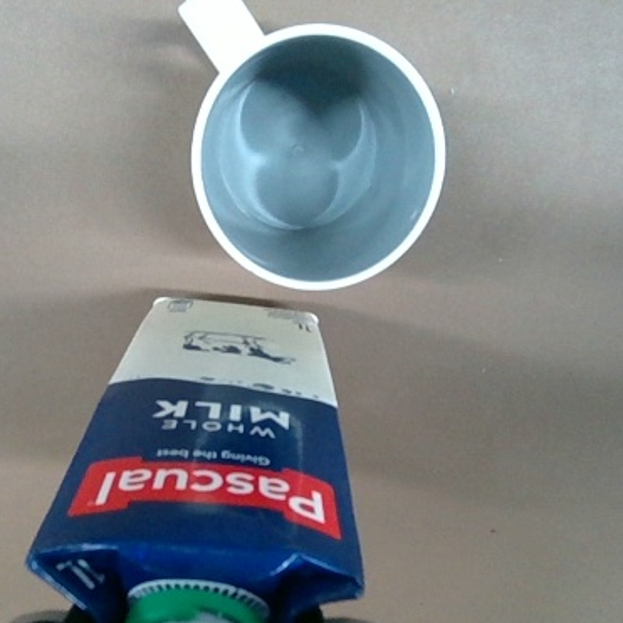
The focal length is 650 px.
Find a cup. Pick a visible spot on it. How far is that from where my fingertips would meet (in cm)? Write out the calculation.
Where the fingertips would meet: pixel (204, 611), depth ≈ 16.4 cm
Cup: pixel (319, 135), depth ≈ 29.2 cm
Ahead = object depth − fingertip depth = 29.2 − 16.4 = 12.8 cm
Right of the fingertips ≈ 4.4 cm
Down from the fingertips ≈ -16.5 cm
Distance = √(ahead² + right² + down²) = √(12.8² + 4.4² + (-16.5)²) = 21.3 cm
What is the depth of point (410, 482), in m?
0.355
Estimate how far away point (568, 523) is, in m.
0.363
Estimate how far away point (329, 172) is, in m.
0.297
